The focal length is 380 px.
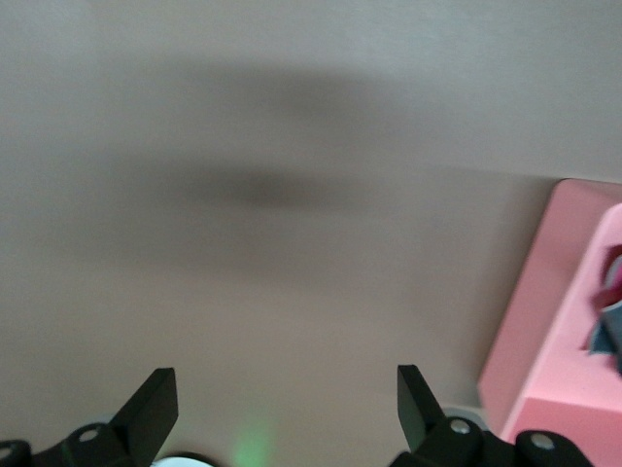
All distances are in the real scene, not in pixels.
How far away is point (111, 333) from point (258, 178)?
13.14 inches

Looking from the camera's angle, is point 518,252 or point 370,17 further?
point 518,252

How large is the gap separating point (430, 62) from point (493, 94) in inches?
2.72

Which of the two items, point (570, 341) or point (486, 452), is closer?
point (486, 452)

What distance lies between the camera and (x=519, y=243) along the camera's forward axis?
41.9cm

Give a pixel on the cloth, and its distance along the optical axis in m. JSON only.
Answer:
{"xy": [607, 309], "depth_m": 0.407}

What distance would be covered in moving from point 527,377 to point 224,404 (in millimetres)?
424

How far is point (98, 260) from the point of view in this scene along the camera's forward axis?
49.2 cm

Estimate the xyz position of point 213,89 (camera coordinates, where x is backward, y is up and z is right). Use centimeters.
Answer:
(-38.8, 15.0, -10.4)

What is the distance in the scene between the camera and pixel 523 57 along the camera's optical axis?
1.130 feet

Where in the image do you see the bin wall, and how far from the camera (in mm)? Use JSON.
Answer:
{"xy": [554, 321], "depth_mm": 346}

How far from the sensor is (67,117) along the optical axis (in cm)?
41.6

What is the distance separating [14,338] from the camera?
570 millimetres

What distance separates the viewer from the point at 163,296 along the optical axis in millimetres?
505

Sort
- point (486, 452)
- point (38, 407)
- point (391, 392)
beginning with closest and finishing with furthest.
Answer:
point (486, 452), point (391, 392), point (38, 407)

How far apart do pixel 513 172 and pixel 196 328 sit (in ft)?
1.44

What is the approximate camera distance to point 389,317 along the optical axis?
0.48m

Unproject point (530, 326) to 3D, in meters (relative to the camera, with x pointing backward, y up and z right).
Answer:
(-0.389, -0.095, 0.226)

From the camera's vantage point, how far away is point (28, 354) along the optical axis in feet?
1.91
